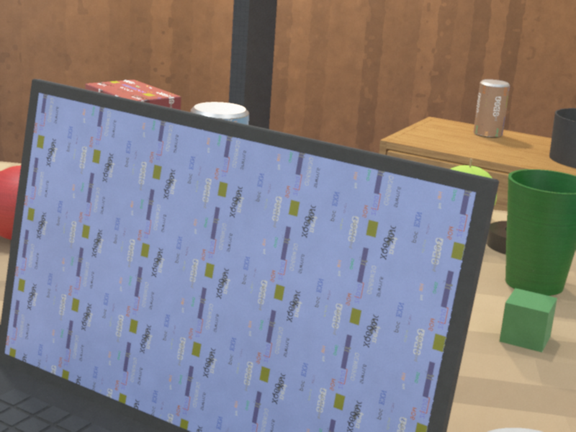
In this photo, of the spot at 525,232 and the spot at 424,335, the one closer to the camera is the spot at 424,335.
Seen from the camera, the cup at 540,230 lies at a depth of 36.1 inches.
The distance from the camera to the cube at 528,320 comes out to 32.4 inches.
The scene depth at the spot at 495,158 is 78.5 inches.
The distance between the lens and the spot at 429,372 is 21.4 inches.
